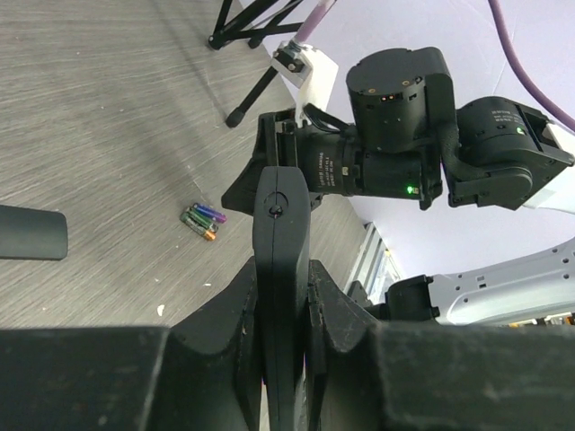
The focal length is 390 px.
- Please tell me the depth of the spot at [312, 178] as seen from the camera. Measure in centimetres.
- 34.4cm
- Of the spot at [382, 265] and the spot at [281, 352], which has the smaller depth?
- The spot at [281, 352]
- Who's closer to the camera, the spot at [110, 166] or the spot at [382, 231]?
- The spot at [110, 166]
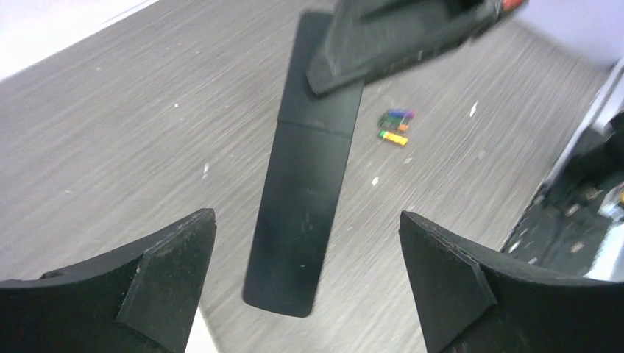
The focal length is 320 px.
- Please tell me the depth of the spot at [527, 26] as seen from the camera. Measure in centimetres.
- 65.1cm
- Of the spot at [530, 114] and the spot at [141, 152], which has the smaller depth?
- The spot at [141, 152]
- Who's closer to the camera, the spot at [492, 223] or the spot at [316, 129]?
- The spot at [316, 129]
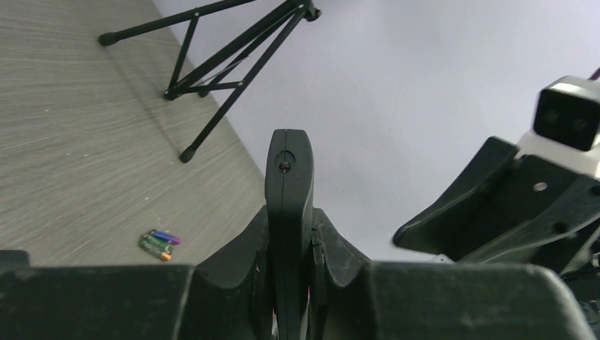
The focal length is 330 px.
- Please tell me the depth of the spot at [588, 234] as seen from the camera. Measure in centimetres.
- 20.3cm
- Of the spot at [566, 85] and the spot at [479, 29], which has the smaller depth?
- The spot at [566, 85]
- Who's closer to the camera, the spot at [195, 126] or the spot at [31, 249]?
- The spot at [31, 249]
